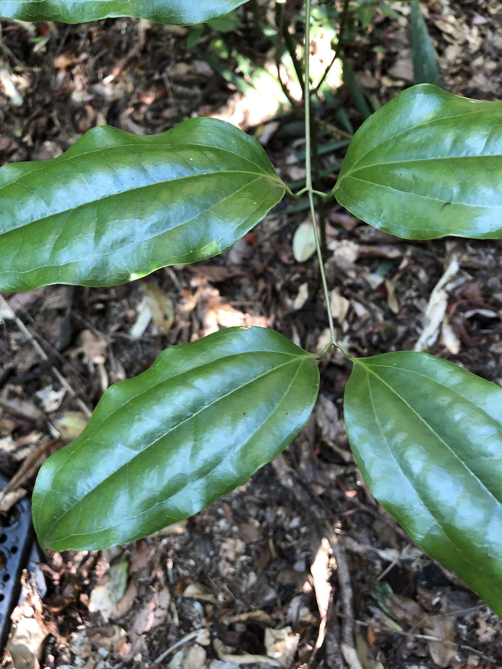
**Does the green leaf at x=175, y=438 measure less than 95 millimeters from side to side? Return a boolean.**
True

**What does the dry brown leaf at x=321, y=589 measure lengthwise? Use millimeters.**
77

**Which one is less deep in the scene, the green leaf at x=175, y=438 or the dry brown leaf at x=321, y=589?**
green leaf

